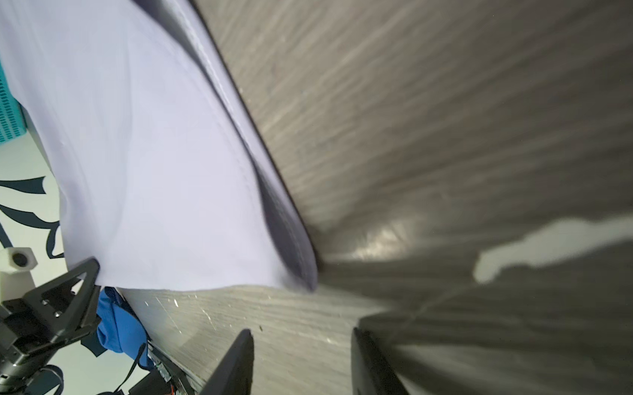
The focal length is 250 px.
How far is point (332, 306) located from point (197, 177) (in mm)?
72

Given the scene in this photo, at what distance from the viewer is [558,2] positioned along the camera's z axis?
0.038 metres

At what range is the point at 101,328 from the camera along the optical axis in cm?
54.4

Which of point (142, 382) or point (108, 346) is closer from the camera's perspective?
point (142, 382)

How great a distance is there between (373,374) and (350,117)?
6.6 centimetres

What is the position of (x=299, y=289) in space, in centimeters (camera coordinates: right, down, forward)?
(-0.7, 3.5, 10.2)

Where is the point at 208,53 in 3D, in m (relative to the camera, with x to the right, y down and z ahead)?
(-0.034, -0.043, 0.078)

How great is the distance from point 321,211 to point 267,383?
152 mm

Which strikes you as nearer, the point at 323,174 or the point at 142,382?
the point at 323,174

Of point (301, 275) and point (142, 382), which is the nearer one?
point (301, 275)

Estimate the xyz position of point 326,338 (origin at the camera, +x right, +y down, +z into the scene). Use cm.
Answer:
(0.4, 5.6, 10.7)

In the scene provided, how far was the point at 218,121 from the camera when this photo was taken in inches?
3.33

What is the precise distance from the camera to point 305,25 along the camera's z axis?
0.060 metres

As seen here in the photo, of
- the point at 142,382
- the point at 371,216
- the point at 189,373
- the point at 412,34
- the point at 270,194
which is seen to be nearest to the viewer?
the point at 412,34

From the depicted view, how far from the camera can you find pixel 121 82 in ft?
0.338

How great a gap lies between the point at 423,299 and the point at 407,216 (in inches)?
0.92

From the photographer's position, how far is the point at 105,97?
0.123 m

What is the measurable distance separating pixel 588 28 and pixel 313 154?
0.055 metres

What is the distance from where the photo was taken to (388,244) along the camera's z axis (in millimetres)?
71

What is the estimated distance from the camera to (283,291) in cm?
11.5

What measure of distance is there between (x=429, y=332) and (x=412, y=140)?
0.052m

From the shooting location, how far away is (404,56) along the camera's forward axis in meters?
0.051

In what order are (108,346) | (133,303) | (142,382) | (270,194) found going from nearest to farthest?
(270,194) < (142,382) < (133,303) < (108,346)
